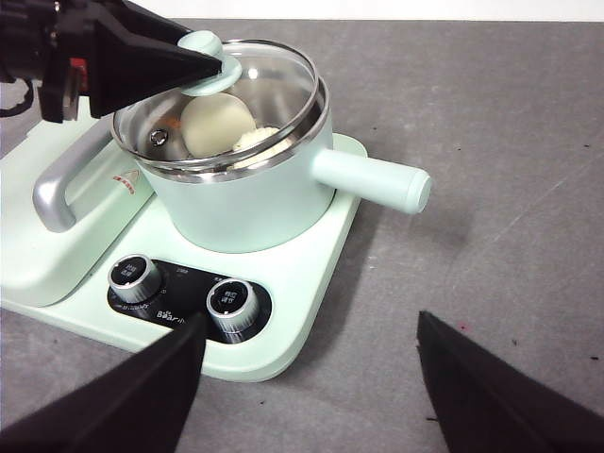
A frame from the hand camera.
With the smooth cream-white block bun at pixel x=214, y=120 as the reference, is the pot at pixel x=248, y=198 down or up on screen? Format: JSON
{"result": "down"}
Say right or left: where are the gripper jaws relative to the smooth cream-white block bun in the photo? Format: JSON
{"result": "right"}
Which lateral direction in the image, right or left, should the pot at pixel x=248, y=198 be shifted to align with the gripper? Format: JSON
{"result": "right"}
